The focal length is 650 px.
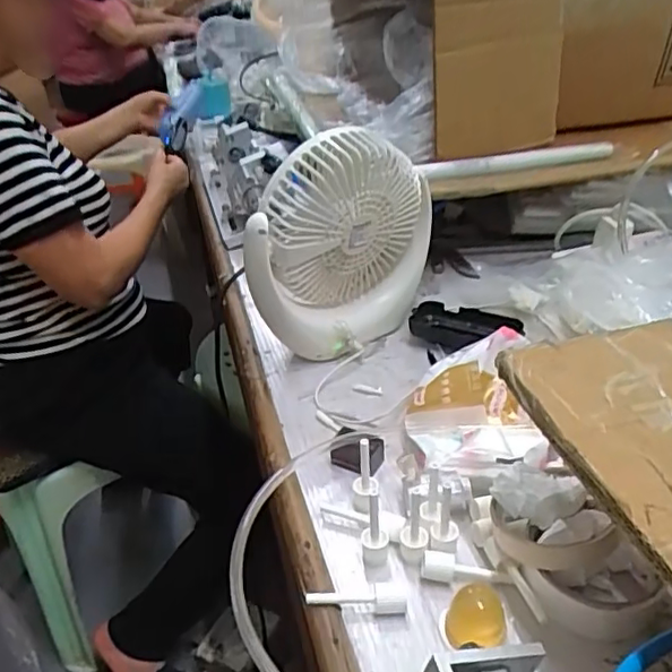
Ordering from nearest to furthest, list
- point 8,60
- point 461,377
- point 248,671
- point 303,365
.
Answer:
point 461,377 < point 303,365 < point 8,60 < point 248,671

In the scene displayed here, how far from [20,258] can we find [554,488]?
2.197 feet

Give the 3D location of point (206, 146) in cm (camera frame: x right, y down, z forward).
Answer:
(-25.5, -37.3, 128.0)

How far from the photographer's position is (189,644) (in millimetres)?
1125

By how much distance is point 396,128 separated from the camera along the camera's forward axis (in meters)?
0.74

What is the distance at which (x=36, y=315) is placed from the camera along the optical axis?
857 millimetres

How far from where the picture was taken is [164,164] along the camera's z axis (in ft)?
3.42

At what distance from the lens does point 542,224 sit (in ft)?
2.88

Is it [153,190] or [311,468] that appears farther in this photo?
[153,190]

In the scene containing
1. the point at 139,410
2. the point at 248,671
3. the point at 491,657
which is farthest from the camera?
the point at 248,671

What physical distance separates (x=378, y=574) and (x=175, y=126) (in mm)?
955

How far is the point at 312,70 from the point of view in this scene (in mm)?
1156

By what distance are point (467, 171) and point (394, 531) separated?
16.70 inches

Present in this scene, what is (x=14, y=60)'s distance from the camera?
31.96 inches

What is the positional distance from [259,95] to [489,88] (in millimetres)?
745

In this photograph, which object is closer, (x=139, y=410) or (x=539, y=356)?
(x=539, y=356)

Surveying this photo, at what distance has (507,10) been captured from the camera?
697mm

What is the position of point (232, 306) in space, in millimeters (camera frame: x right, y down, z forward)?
(-121, -35, 762)

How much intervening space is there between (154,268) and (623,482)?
7.742 ft

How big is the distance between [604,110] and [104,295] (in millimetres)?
689

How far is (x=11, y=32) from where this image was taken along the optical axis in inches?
30.75

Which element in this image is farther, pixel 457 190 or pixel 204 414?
pixel 204 414

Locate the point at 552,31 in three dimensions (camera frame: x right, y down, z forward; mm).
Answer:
(258, -363, 776)
